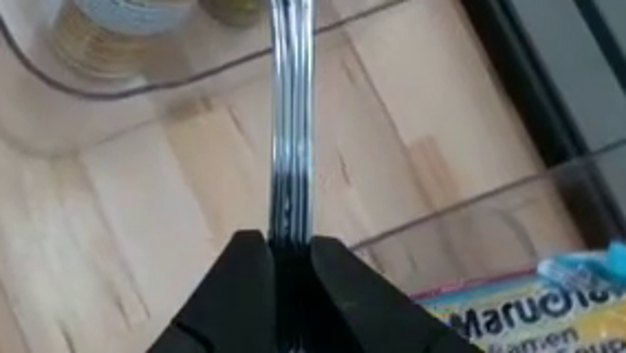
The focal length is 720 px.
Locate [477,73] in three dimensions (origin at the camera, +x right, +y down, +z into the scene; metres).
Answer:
(0.101, -0.065, 0.460)

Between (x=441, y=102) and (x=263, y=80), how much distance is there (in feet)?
0.391

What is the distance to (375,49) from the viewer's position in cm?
42.5

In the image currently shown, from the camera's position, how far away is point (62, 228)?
30.7cm

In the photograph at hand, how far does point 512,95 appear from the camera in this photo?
0.468 metres

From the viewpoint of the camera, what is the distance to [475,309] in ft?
1.108

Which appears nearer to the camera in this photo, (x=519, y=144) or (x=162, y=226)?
(x=162, y=226)

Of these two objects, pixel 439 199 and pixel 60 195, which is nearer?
pixel 60 195

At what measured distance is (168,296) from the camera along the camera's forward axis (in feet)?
1.064

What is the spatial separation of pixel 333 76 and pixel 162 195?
12.6cm

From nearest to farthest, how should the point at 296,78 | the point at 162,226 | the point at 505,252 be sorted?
the point at 296,78
the point at 162,226
the point at 505,252

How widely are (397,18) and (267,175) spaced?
14.2 cm

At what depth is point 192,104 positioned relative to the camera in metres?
0.355

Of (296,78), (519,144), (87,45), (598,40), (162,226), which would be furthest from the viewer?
(598,40)

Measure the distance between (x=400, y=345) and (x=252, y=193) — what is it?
29.0 centimetres

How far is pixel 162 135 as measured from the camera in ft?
1.124

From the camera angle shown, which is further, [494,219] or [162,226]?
[494,219]

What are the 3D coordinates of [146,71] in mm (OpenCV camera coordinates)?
(-83, -52, 346)

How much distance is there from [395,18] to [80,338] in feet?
0.863

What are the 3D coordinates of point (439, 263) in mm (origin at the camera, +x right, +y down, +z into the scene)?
(68, 47, 407)

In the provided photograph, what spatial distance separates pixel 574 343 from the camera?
1.059 feet

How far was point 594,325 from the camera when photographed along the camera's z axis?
0.320 meters

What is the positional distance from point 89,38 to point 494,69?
0.276 m
